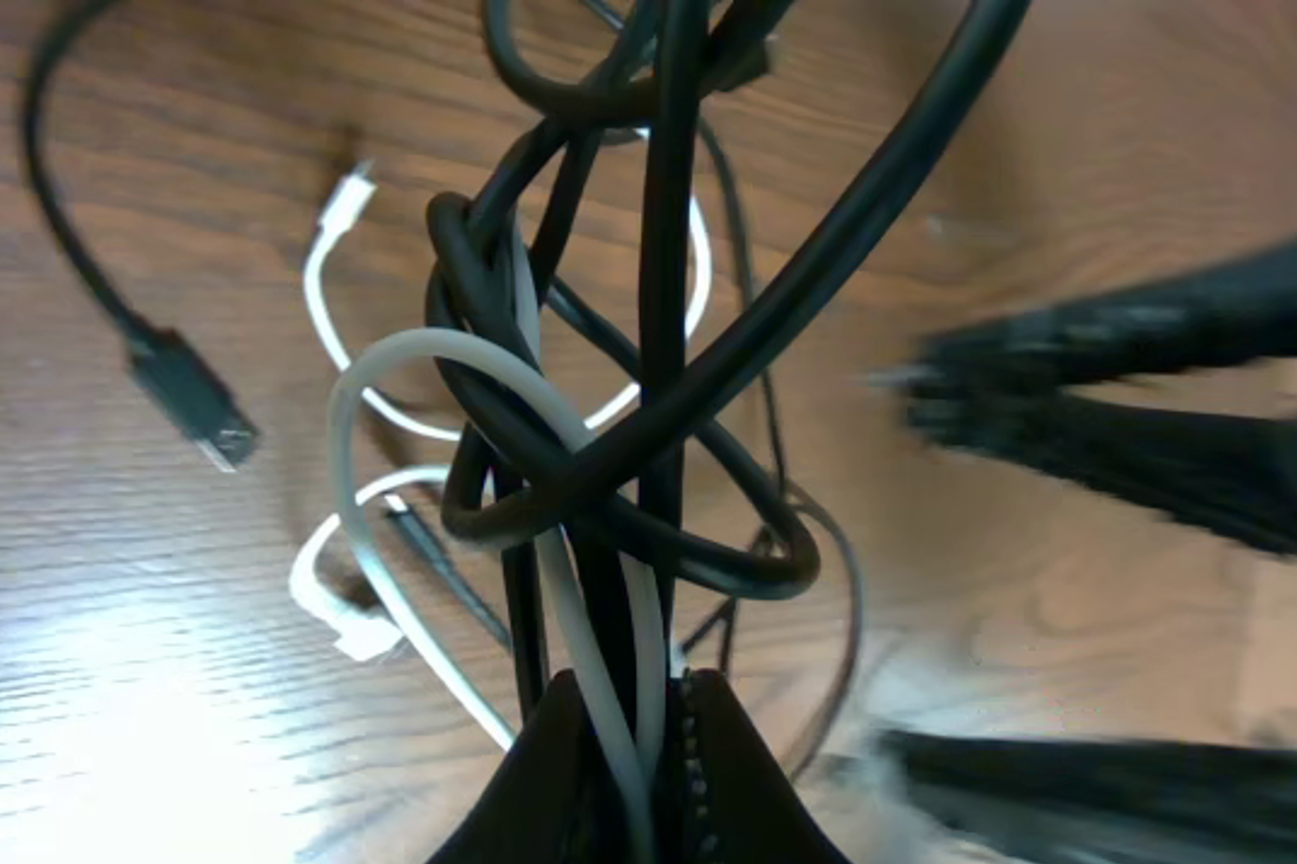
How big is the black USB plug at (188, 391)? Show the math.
Physical size ~ 4.3 cm
Opposite edges: (143, 341), (247, 457)
Apparent size = sqrt((247 - 143)**2 + (457 - 341)**2) = 156 px
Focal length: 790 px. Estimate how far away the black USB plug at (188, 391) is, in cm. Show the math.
Depth = focal length * physical size / apparent size = 790 * 4.3 / 156 = 21.8 cm
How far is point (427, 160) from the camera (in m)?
0.26
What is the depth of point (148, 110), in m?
0.21
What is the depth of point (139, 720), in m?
0.23
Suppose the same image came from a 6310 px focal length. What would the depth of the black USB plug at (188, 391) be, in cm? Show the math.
Depth = focal length * physical size / apparent size = 6310 * 4.3 / 156 = 173.9 cm
